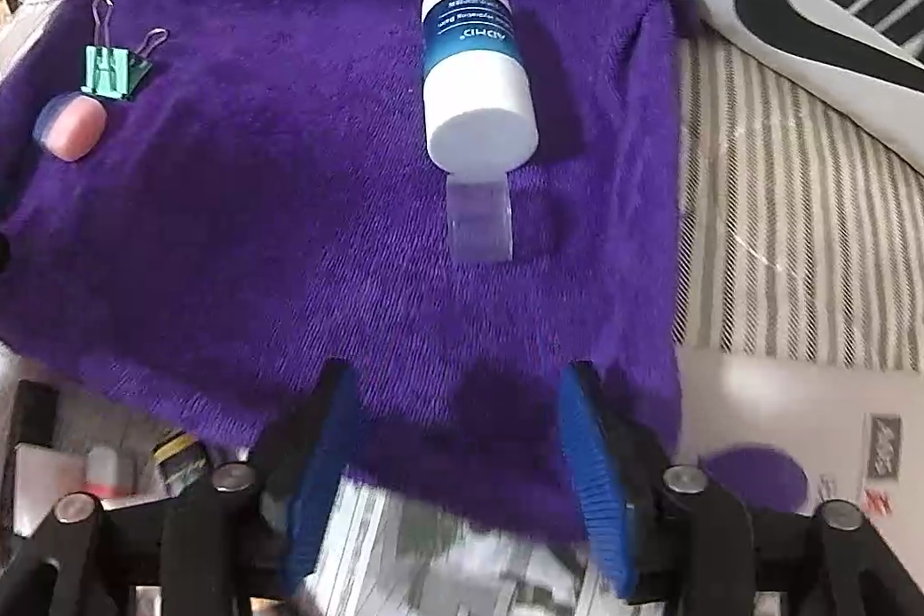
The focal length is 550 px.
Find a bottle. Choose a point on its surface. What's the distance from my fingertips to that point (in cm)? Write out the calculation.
Where the fingertips would meet: pixel (464, 385), depth ~ 12.9 cm
Bottle: pixel (476, 76), depth ~ 16.6 cm
Forward = object depth - fingertip depth = 16.6 - 12.9 = 3.7 cm
Right of the fingertips ~ 0.4 cm
Down from the fingertips ~ -8.6 cm
Distance = sqrt(forward**2 + right**2 + down**2) = sqrt(3.7**2 + 0.4**2 + (-8.6)**2) = 9.4 cm
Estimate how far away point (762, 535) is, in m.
0.066
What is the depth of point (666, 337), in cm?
12.3
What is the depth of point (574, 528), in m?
0.125
